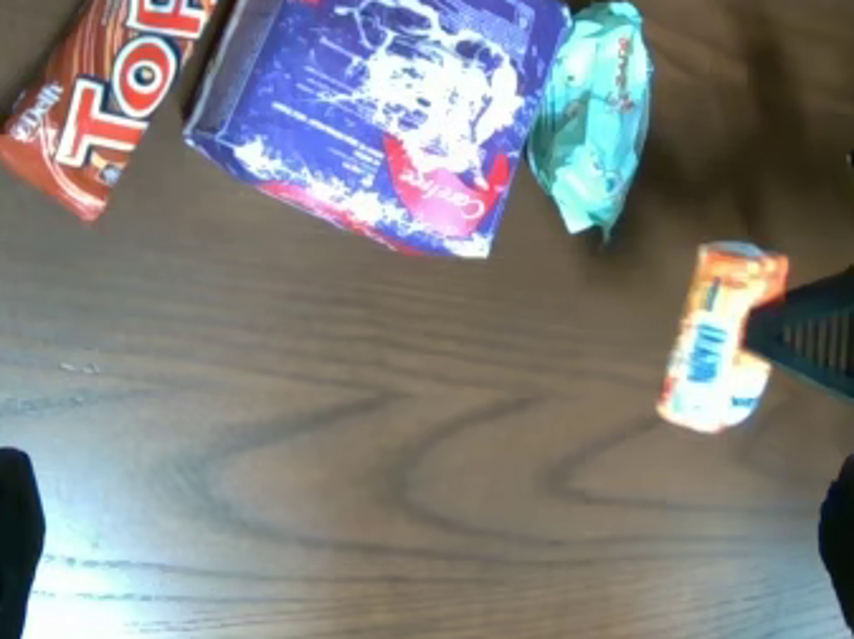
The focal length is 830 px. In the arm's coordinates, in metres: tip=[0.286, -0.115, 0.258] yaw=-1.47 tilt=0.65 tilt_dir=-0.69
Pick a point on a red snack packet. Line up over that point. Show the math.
Red snack packet: at (64, 140)
Spot straight below the gripper: (109, 279)
Offset right in the picture ≈ -0.019 m
Offset up in the picture ≈ 0.054 m
Picture right, in the arm's axes = (cos(yaw), sin(yaw)) = (cos(-1.47), sin(-1.47)) = (0.101, -0.995)
Picture up, in the arm's axes = (-sin(yaw), cos(yaw)) = (0.995, 0.101)
Move = offset right × picture right + offset up × picture up = -0.019 × (0.101, -0.995) + 0.054 × (0.995, 0.101) = (0.052, 0.024) m
New position = tip + move = (0.286, -0.115) + (0.052, 0.024) = (0.338, -0.091) m
Distance to move = √(0.052² + 0.024²) = 0.057 m
Lined up already (within 0.02 m)? 0.057 ≥ 0.02, so no
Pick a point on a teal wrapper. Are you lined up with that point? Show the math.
Teal wrapper: at (589, 133)
Spot straight below the gripper: (109, 279)
Offset right in the picture ≈ 0.203 m
Offset up in the picture ≈ 0.064 m
Picture right, in the arm's axes = (cos(yaw), sin(yaw)) = (cos(-1.47), sin(-1.47)) = (0.101, -0.995)
Picture up, in the arm's axes = (-sin(yaw), cos(yaw)) = (0.995, 0.101)
Move = offset right × picture right + offset up × picture up = 0.203 × (0.101, -0.995) + 0.064 × (0.995, 0.101) = (0.084, -0.196) m
New position = tip + move = (0.286, -0.115) + (0.084, -0.196) = (0.370, -0.311) m
Distance to move = √(0.084² + (-0.196)²) = 0.213 m
Lined up (within 0.02 m)? 0.213 ≥ 0.02, so no
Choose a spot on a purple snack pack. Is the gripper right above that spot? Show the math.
Purple snack pack: at (376, 79)
Spot straight below the gripper: (109, 279)
Offset right in the picture ≈ 0.089 m
Offset up in the picture ≈ 0.079 m
Picture right, in the arm's axes = (cos(yaw), sin(yaw)) = (cos(-1.47), sin(-1.47)) = (0.101, -0.995)
Picture up, in the arm's axes = (-sin(yaw), cos(yaw)) = (0.995, 0.101)
Move = offset right × picture right + offset up × picture up = 0.089 × (0.101, -0.995) + 0.079 × (0.995, 0.101) = (0.088, -0.081) m
New position = tip + move = (0.286, -0.115) + (0.088, -0.081) = (0.374, -0.196) m
Distance to move = √(0.088² + (-0.081)²) = 0.120 m
Lined up (within 0.02 m)? 0.120 ≥ 0.02, so no
